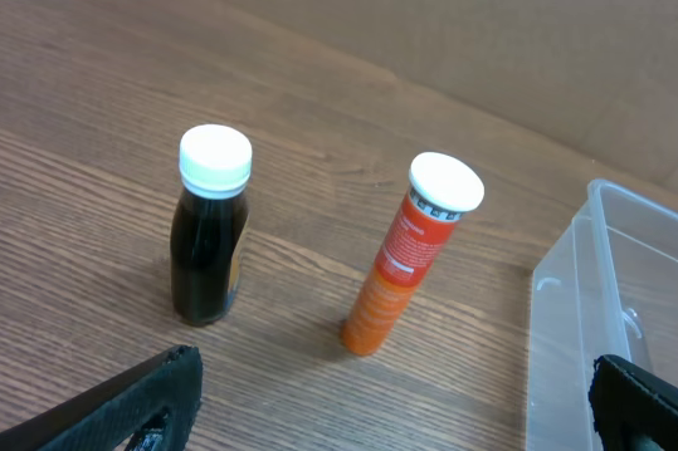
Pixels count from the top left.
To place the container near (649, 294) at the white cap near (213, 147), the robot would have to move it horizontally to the left in the image.
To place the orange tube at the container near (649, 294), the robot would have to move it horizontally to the right in the image.
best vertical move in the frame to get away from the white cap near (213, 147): down
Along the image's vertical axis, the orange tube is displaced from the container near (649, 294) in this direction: up.
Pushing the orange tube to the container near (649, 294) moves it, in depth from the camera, farther
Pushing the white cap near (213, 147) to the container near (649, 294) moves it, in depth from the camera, farther
